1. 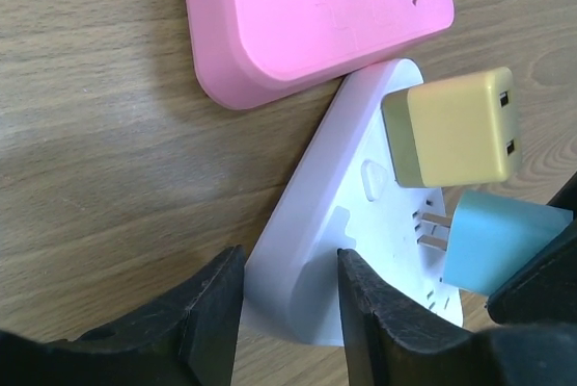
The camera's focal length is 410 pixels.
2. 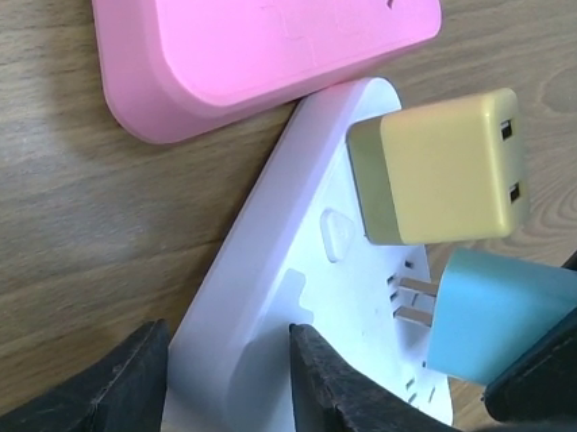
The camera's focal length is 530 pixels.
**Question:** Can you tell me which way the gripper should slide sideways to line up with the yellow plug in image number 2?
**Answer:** right

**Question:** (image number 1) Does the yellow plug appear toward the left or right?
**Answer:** right

